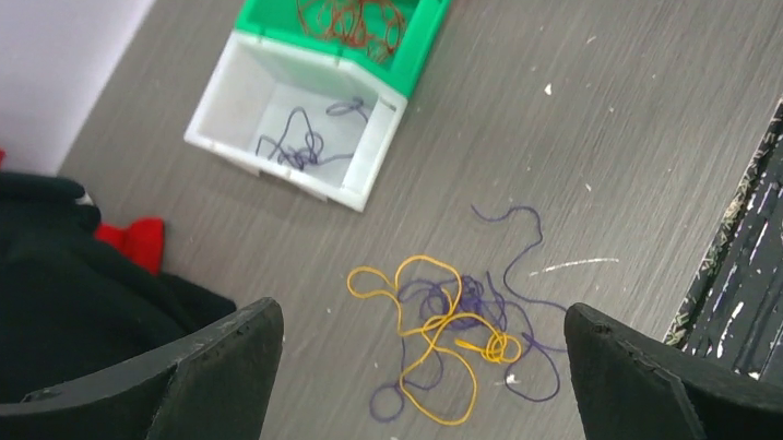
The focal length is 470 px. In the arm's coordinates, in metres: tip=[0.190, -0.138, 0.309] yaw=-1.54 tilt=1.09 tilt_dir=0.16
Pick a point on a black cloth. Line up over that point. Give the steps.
Black cloth: pixel (70, 310)
Going straight down, the gripper lands at: (503, 333)
Error right in the image ~ -0.320 m
Error up in the image ~ 0.015 m
Image right, in the arm's axes = (cos(yaw), sin(yaw)) = (cos(-1.54), sin(-1.54)) = (0.031, -1.000)
Image up, in the arm's axes = (-sin(yaw), cos(yaw)) = (1.000, 0.031)
Move = error right * image right + error up * image up = -0.320 * (0.031, -1.000) + 0.015 * (1.000, 0.031) = (0.005, 0.320) m
New position = tip + move = (0.190, -0.138) + (0.005, 0.320) = (0.195, 0.182) m
Length of the move = sqrt(0.005**2 + 0.320**2) = 0.320 m
Lined up to begin with (within 0.02 m)? 0.320 >= 0.02, so no
